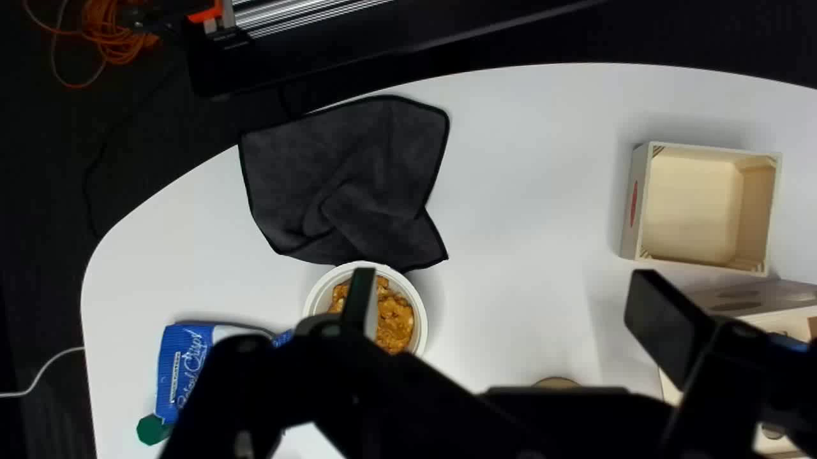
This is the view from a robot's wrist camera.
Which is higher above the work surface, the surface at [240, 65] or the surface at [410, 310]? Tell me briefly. It's the surface at [240, 65].
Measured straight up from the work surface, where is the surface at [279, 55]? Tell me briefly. Its height is 0.091 meters.
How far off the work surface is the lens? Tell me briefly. It's 0.604 meters up.
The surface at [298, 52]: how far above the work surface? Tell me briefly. Its height is 0.092 meters.
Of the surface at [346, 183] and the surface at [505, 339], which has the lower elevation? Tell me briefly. The surface at [505, 339] is lower.
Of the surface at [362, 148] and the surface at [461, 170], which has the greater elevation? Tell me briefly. The surface at [362, 148] is higher.
